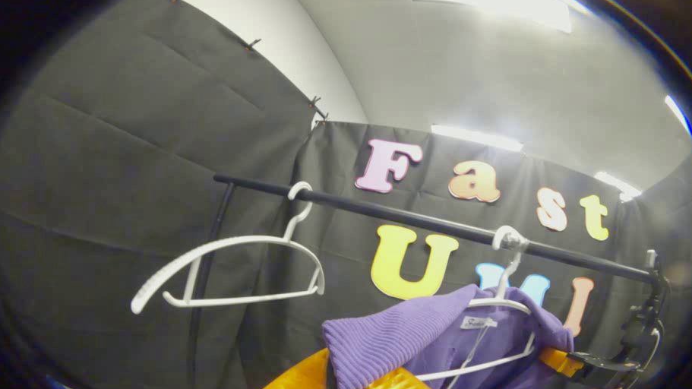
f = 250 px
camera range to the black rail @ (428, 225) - 0.281 meters
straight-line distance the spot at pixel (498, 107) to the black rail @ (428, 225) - 2.382 meters
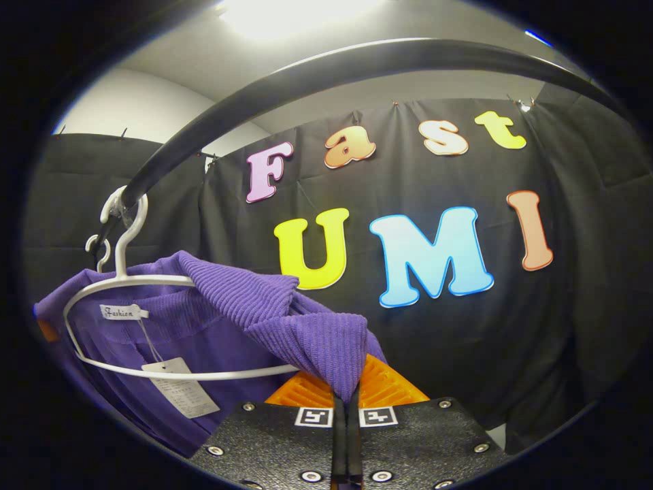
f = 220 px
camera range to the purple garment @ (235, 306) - 0.126 meters
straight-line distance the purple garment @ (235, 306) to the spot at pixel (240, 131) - 2.377 meters
